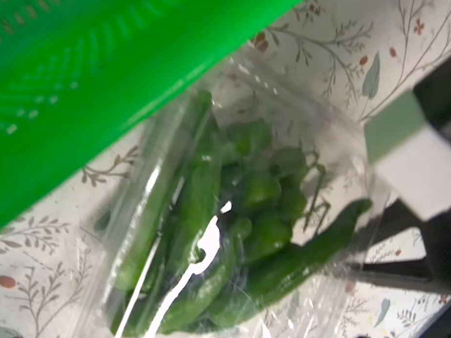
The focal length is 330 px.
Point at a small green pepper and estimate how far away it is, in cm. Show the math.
Pixel: (273, 280)
Endpoints: (283, 250), (304, 280)
Size in pixels = sqrt((304 - 283)**2 + (280 - 250)**2) = 37 px
True size ~ 2.0 cm
Depth = focal length * true size / size in pixels = 330 * 2.0 / 37 = 17.8 cm
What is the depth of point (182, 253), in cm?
18.8
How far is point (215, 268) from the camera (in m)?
0.190
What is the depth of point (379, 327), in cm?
31.2
